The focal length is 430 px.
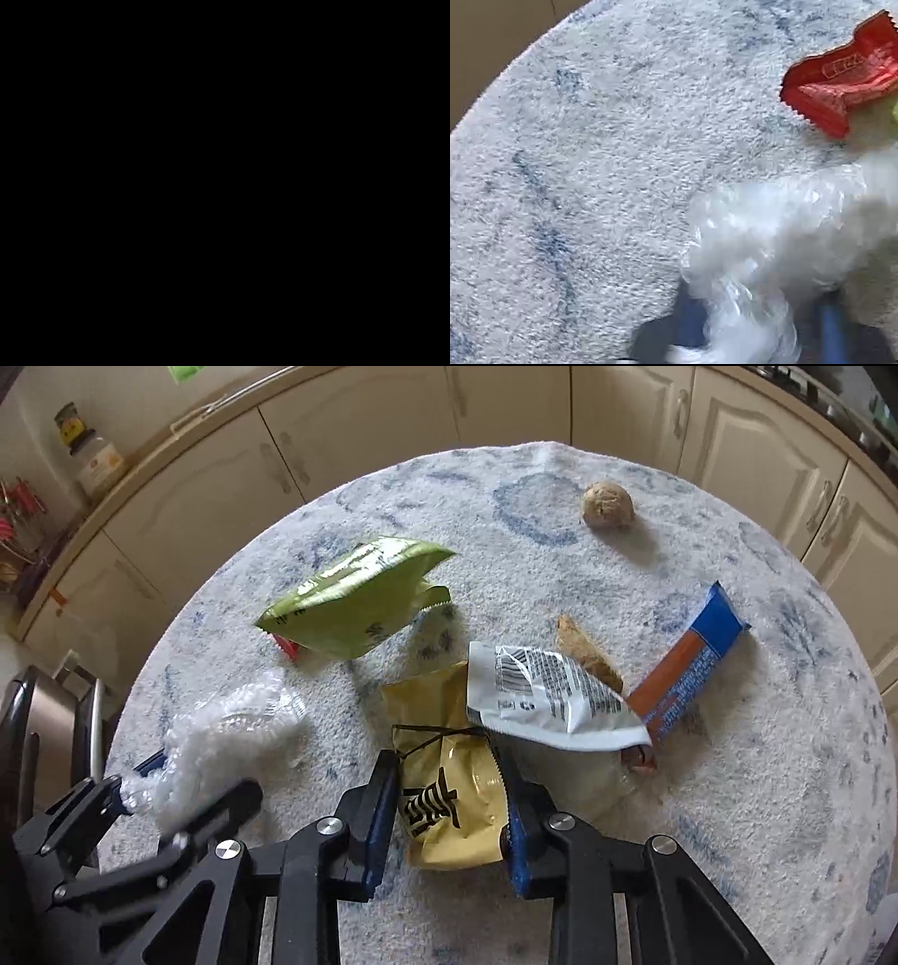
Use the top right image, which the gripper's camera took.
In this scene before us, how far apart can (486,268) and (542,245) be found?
0.078 ft

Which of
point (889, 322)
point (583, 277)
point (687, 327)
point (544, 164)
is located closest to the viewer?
point (687, 327)

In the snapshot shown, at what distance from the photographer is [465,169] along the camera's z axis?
0.171 metres

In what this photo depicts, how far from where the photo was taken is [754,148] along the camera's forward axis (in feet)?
0.529

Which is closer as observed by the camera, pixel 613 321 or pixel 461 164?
pixel 613 321

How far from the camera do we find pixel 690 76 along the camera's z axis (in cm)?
18.6

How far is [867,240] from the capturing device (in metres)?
0.111

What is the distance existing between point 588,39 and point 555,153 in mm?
71

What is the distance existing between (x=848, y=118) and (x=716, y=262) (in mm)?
95

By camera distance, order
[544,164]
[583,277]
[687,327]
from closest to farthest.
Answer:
[687,327] < [583,277] < [544,164]

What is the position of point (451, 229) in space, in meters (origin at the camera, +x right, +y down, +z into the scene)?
(-0.090, 0.018, 0.156)

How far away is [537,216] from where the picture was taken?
0.155m

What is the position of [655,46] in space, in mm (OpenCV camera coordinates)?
(-10, -64, 200)

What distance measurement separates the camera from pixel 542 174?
165 millimetres

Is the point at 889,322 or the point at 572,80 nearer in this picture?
the point at 889,322

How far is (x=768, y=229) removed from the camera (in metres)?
0.105

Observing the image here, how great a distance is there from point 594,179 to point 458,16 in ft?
2.180

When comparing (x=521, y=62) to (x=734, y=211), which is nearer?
(x=734, y=211)

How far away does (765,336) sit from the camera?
0.095 m

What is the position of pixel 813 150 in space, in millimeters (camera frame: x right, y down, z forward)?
(53, -12, 158)

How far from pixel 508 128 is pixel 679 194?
85 mm

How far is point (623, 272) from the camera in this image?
140 mm

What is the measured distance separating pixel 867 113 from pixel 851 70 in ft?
0.064
